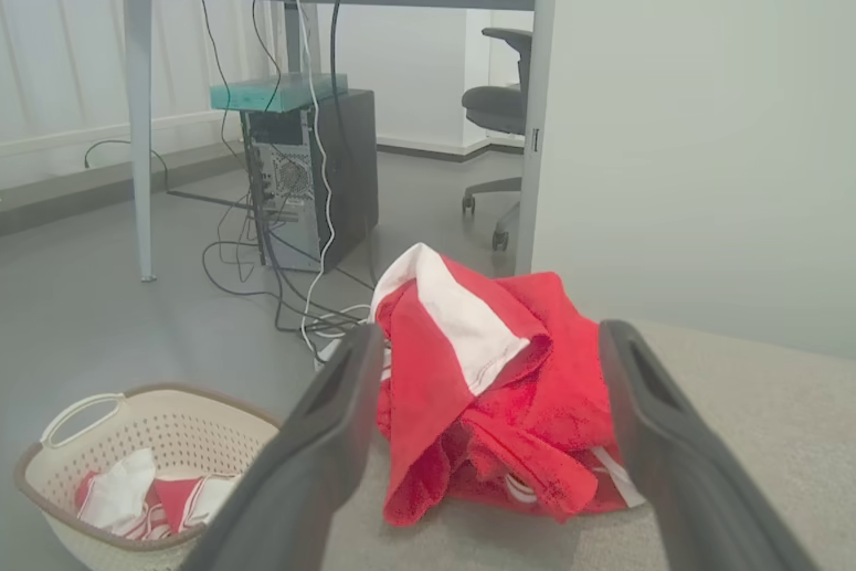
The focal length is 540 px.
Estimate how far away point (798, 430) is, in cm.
40.4
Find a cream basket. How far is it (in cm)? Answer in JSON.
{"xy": [204, 432], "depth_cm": 80.2}
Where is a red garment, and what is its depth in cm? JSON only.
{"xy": [494, 397], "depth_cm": 30.0}
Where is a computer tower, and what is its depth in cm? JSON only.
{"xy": [293, 156], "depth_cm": 141.8}
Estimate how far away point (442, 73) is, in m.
3.013
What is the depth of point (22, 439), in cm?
92.1
